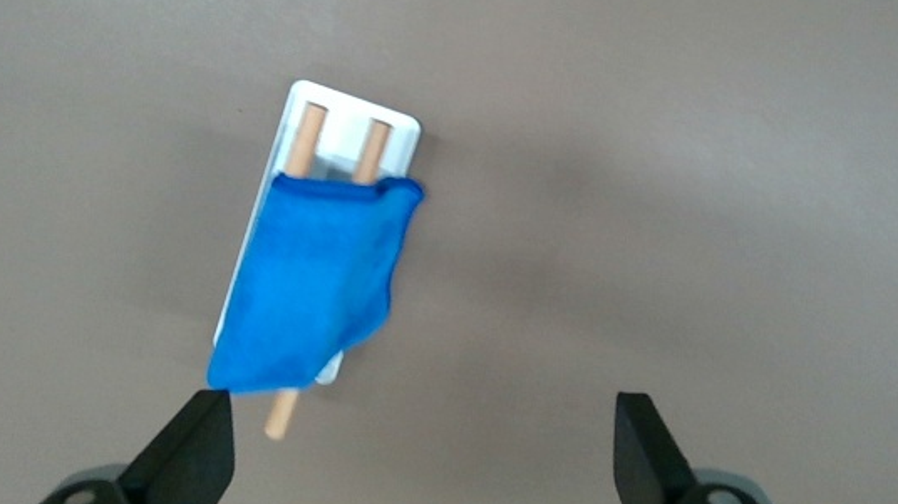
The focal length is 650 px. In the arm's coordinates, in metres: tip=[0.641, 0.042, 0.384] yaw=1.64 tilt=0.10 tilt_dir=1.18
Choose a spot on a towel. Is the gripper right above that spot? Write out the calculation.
Towel: at (312, 295)
Going straight down, the gripper lands at: (411, 212)
Offset right in the image: about -0.067 m
Offset up in the image: about -0.044 m
Image right, in the arm's axes = (cos(yaw), sin(yaw)) = (cos(1.64), sin(1.64)) = (-0.069, 0.998)
Image up, in the arm's axes = (-sin(yaw), cos(yaw)) = (-0.998, -0.069)
Move = offset right * image right + offset up * image up = -0.067 * (-0.069, 0.998) + (-0.044) * (-0.998, -0.069) = (0.049, -0.064) m
New position = tip + move = (0.641, 0.042) + (0.049, -0.064) = (0.690, -0.022) m
Length of the move = sqrt(0.049^2 + (-0.064)^2) = 0.081 m
Lined up (within 0.02 m)? 0.081 >= 0.02, so no
